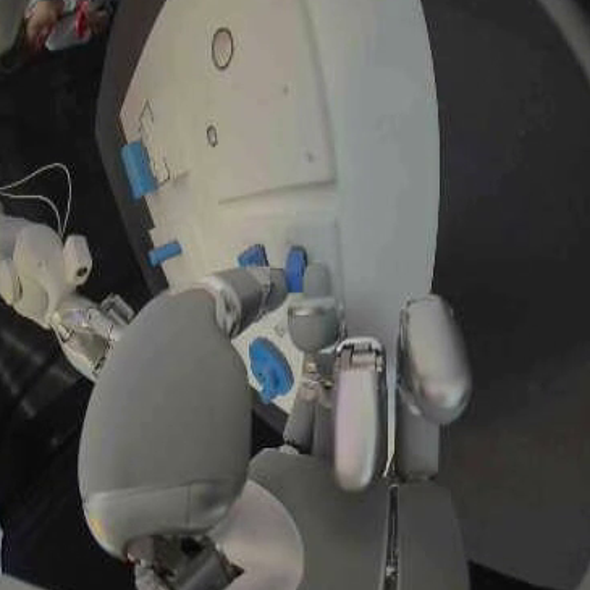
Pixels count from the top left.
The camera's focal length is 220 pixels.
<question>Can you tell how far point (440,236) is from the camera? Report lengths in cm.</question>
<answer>It's 9.0 centimeters away.</answer>
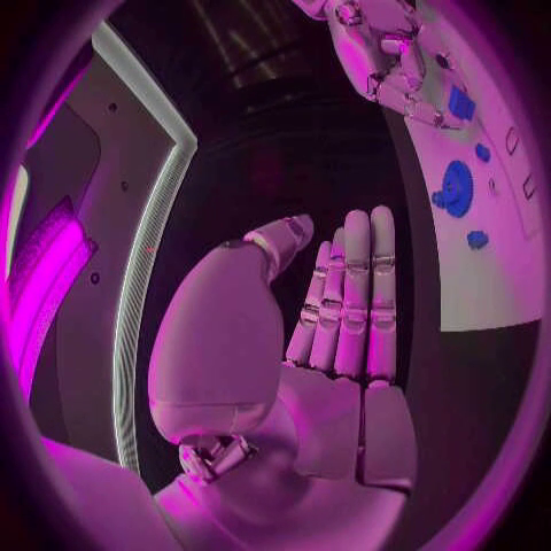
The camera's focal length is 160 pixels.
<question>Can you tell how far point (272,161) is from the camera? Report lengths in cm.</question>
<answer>It's 83.7 centimeters away.</answer>
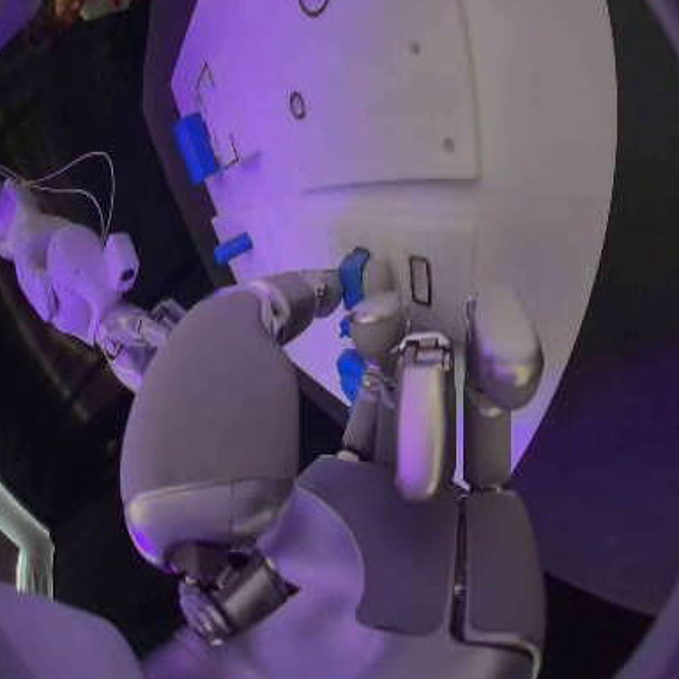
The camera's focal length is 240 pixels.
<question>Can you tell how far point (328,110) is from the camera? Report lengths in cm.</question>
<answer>It's 9.6 centimeters away.</answer>
